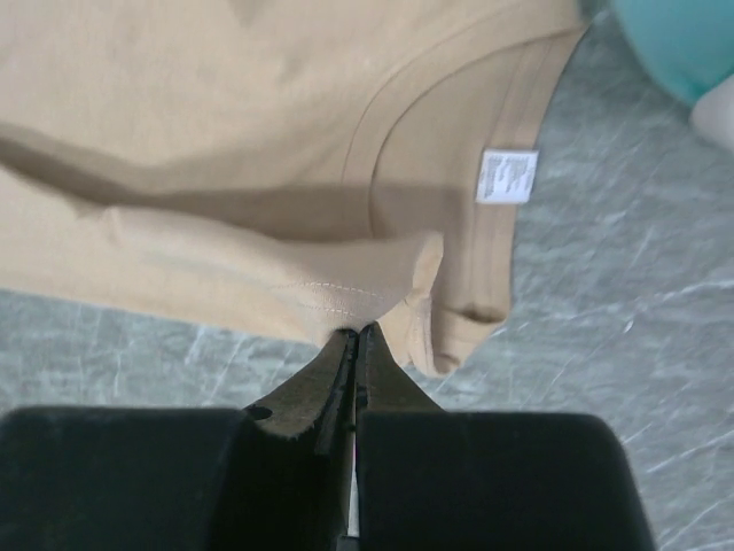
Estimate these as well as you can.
pixel x=508, y=378 distance from viewpoint = 33.7 cm
the collar at x=500, y=254 distance to camera = 29.0 cm
farther object (pixel x=509, y=390 | pixel x=242, y=38) = pixel x=509, y=390
distant one of pixel x=537, y=403, pixel x=520, y=248 = pixel x=537, y=403
